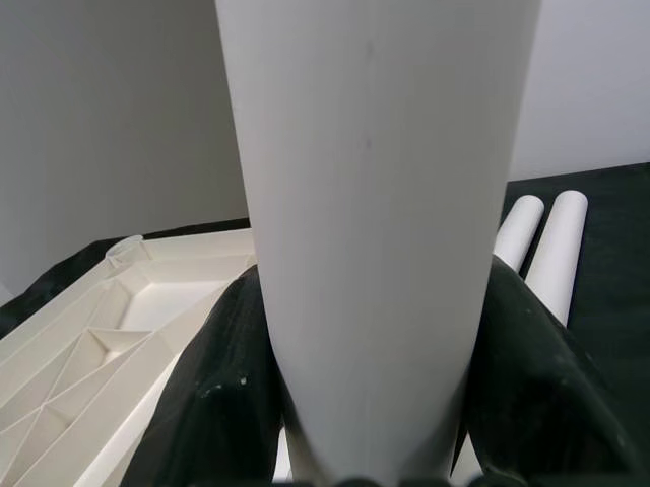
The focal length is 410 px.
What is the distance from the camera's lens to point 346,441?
62mm

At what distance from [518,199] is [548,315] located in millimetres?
373

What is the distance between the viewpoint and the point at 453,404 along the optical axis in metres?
0.063

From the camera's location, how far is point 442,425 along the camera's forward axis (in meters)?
0.063

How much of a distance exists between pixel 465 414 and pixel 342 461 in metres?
0.021

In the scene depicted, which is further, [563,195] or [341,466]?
[563,195]

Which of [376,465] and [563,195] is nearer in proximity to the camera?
[376,465]

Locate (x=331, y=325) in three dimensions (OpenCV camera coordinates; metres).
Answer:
(0.001, 0.012, 0.054)

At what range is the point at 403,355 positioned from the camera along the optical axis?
0.055 metres

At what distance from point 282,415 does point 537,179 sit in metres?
0.413

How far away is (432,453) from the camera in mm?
65

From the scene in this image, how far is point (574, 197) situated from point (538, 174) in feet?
0.124

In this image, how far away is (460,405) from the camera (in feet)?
0.213

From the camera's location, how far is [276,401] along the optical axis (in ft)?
0.213

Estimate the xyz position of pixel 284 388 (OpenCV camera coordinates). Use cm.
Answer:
(-0.6, 2.4, 6.4)

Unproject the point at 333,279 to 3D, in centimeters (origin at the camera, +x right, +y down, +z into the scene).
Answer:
(0.1, 0.5, 5.3)

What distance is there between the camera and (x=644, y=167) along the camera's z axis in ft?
1.276

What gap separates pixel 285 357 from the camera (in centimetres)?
6.1

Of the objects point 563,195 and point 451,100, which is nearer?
point 451,100
